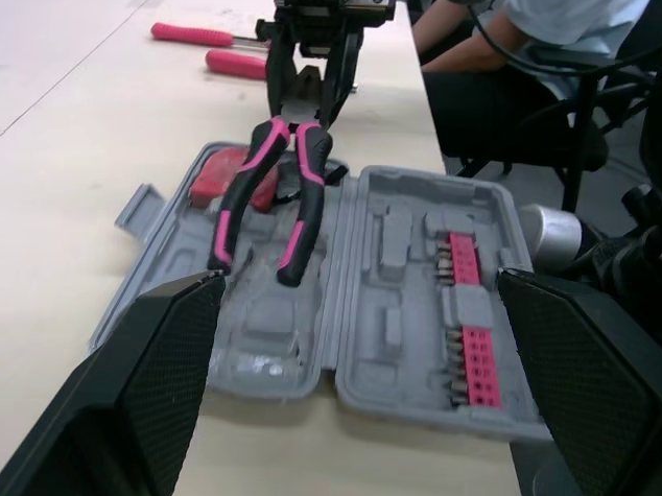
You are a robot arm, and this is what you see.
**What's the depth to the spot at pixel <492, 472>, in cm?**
Depth: 19.6 centimetres.

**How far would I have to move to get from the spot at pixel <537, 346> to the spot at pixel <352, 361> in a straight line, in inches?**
I get 5.6 inches.

